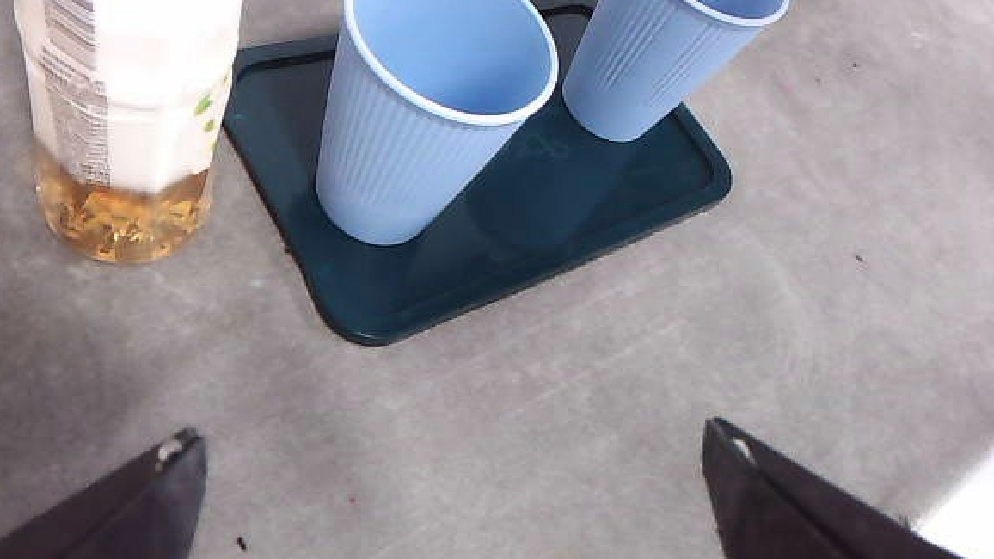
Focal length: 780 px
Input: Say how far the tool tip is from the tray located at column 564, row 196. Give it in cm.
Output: About 31.2 centimetres from the tray located at column 564, row 196.
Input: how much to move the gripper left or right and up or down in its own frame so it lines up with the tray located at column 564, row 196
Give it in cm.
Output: Move 5.8 centimetres to the right and 4.5 centimetres down.
